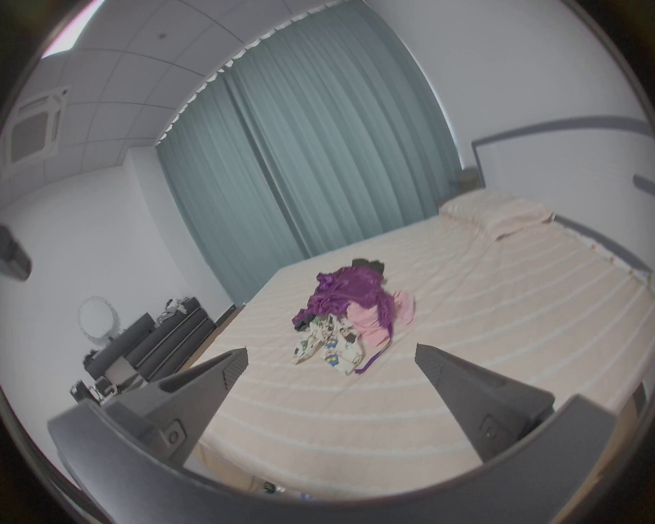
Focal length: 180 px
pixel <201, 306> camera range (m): 2.10
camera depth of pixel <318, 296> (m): 0.69
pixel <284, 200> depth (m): 1.73
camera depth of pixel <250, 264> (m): 2.19
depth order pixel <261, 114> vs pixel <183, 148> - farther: pixel <183, 148>
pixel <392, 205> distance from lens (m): 1.53
